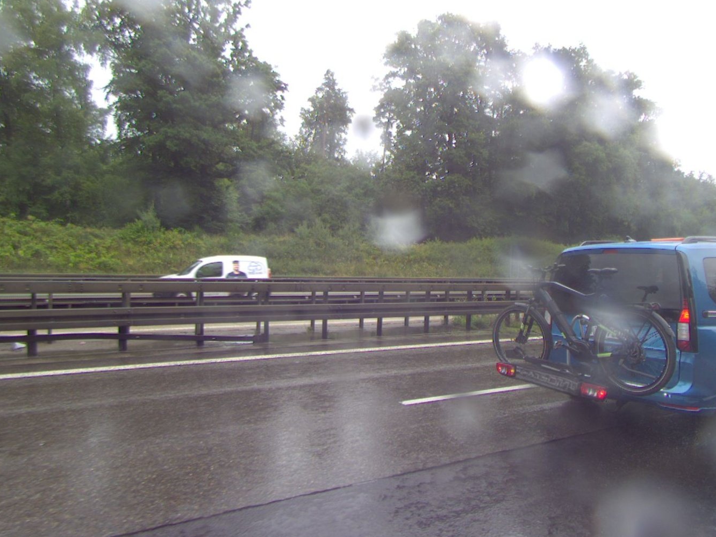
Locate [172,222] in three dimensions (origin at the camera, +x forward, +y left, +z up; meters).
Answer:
(43.79, 15.15, 3.66)

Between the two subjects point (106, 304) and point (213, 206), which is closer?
point (106, 304)

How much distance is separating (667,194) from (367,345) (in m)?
82.2

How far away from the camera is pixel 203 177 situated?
4544 centimetres

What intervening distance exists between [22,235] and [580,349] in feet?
113

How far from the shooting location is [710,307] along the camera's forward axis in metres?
4.53

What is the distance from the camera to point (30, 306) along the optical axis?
8.39 metres

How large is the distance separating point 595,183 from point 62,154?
6162 cm

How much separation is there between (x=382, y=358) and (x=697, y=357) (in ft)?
26.0

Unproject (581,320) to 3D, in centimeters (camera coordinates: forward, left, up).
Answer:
(449, -192, -43)

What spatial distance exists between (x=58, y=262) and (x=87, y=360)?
85.0ft

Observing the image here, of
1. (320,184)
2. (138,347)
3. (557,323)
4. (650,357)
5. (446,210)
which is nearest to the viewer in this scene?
(650,357)

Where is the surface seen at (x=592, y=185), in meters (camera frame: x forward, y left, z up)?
(63.46, -28.46, 9.74)

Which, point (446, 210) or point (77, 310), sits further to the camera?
point (446, 210)

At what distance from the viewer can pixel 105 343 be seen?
9.60m

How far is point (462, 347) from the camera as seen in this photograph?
5523 mm

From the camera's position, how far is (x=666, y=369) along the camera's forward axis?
14.1 feet

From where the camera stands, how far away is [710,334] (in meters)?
4.47

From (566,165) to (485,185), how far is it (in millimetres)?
9525

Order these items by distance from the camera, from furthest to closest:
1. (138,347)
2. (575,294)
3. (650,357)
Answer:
(138,347)
(575,294)
(650,357)

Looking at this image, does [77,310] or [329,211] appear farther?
[329,211]

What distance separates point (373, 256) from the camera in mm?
42868

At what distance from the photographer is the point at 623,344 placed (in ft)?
14.6
